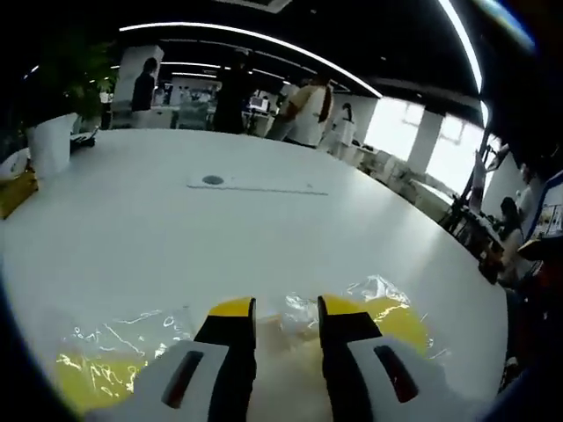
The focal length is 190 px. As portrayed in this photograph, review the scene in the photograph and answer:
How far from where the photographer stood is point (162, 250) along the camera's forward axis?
6.20 inches

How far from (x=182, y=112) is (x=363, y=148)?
417.2cm

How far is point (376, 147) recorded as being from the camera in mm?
4883

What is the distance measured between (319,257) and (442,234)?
0.520m

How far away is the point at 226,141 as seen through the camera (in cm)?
63.7

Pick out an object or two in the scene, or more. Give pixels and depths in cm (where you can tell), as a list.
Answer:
- white table (176, 229): 19.1 cm
- round port (213, 180): 32.3 cm
- white pot (51, 144)

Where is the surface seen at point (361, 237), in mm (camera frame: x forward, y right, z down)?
(288, 127, 44)

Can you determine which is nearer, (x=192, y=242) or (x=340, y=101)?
(x=192, y=242)

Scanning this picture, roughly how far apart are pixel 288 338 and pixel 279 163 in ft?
1.592

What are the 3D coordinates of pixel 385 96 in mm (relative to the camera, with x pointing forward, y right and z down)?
(4360, 3135, -3572)

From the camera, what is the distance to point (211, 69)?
14.984ft

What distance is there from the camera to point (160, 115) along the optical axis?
2066mm

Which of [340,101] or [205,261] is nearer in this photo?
[205,261]

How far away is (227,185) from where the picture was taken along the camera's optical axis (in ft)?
1.060

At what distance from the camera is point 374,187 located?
646mm

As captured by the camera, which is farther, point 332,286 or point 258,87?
point 258,87

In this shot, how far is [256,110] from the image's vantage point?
117.61 inches

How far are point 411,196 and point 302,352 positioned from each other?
4904mm
